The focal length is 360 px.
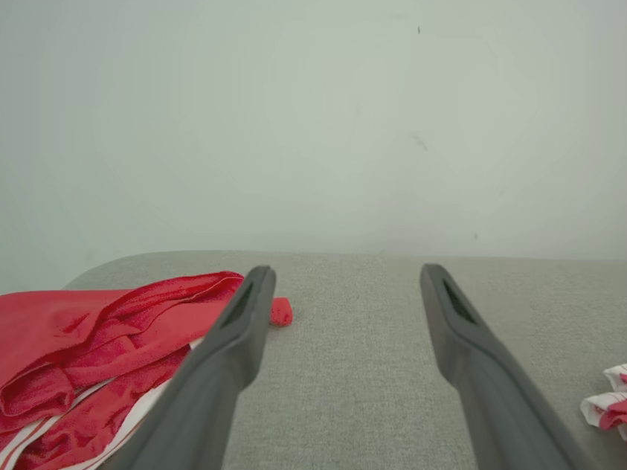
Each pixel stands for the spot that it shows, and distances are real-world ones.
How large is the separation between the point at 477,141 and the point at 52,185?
2.442 feet

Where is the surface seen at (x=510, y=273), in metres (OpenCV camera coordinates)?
(0.211, 0.041, 0.375)

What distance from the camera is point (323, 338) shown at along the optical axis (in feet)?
0.923

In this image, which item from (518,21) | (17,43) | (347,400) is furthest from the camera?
(17,43)

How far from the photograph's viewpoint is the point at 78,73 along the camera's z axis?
0.592 metres

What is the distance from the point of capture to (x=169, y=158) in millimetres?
641

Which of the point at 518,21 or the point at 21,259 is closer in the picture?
the point at 518,21

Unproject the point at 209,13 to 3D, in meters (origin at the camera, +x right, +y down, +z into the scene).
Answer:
(-0.150, -0.321, 0.545)

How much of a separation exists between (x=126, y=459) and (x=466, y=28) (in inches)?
24.86

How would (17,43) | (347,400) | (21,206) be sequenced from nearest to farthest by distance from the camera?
(347,400)
(17,43)
(21,206)

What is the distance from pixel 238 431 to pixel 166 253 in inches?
11.66

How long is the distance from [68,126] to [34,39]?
5.16 inches

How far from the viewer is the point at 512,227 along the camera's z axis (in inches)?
25.74

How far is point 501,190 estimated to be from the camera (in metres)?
0.623

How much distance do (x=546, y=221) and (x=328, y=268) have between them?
487 mm

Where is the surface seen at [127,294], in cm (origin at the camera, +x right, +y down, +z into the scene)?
(-14.2, 4.6, 28.8)

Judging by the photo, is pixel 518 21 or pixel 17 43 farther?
pixel 17 43

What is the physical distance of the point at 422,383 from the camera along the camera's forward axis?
0.237m

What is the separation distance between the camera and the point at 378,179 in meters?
0.631

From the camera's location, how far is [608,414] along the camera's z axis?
190 millimetres

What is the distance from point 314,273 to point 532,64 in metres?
0.475

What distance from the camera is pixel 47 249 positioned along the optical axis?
73.9 centimetres

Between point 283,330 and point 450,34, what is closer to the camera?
point 283,330
